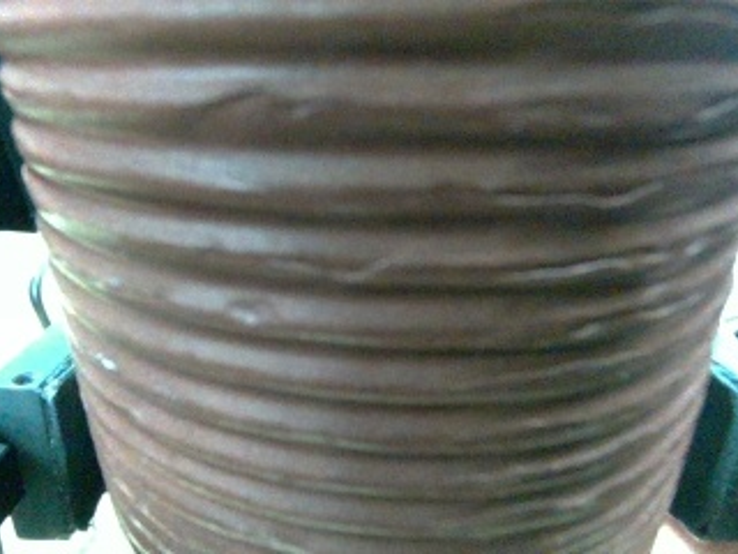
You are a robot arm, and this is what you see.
Find the distance between the cup at (388, 231) and the spot at (607, 312). Report lengths in centimeters.
2.2
Report the depth value at the spot at (229, 255). Report lengths in centimeters.
4.2
how far away is the spot at (342, 261) from the camera in this shot
Report lengths in centimeters.
4.1
How far from the camera would you say the cup at (388, 231) is, in centimeters?
4.1
What's the range from the camera to the spot at (181, 502), in centimeters?
5.3
what is distance of the spot at (607, 312) to the camera
Report lengths in centimeters.
4.8
From the camera, how far is the spot at (633, 268), in centimeters?
4.7
